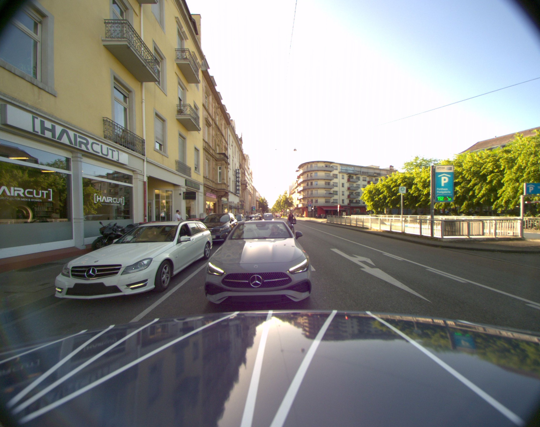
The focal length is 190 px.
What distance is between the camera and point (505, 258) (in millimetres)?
6935

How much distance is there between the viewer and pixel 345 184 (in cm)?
6523

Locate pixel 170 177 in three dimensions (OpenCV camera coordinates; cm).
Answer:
(-681, -258, 1280)

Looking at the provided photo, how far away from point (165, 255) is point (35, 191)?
11.2 m

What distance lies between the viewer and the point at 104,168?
26.1ft

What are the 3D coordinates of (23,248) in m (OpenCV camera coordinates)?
(-6.97, 0.91, 5.35)

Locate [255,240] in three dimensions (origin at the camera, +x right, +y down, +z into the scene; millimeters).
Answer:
(-459, 722, 5501)

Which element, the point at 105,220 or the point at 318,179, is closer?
the point at 105,220

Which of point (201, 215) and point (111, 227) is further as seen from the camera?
point (201, 215)

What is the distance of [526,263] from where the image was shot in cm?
635

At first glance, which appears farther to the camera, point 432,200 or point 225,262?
point 432,200

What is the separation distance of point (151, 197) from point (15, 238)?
851 centimetres

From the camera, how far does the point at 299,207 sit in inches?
3000

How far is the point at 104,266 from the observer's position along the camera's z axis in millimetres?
3471

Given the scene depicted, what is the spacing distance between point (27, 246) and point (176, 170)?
30.0 ft

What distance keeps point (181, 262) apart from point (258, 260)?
8.46 ft

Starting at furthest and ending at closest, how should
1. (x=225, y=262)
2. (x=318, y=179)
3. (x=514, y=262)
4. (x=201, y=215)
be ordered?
1. (x=318, y=179)
2. (x=201, y=215)
3. (x=514, y=262)
4. (x=225, y=262)

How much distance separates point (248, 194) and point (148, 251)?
186ft

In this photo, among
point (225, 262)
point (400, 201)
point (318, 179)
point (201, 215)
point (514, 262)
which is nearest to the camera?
point (225, 262)

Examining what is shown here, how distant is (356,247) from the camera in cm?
902

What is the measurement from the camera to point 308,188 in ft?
206

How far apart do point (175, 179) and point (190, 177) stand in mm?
2264

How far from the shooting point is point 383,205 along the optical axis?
31.0 meters
